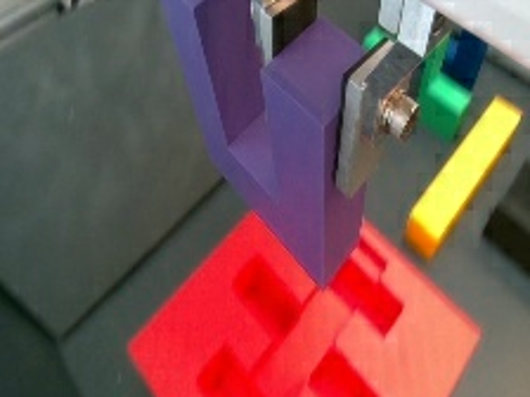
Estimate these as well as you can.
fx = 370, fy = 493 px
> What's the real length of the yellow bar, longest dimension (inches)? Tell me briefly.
8.2 inches, roughly.
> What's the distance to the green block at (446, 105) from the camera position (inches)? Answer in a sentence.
It's about 18.9 inches away.
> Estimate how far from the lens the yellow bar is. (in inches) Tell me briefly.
Approximately 16.7 inches.
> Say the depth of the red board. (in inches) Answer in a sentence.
The depth is 12.8 inches.
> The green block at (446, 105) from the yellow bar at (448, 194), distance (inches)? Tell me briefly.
4.3 inches or so.
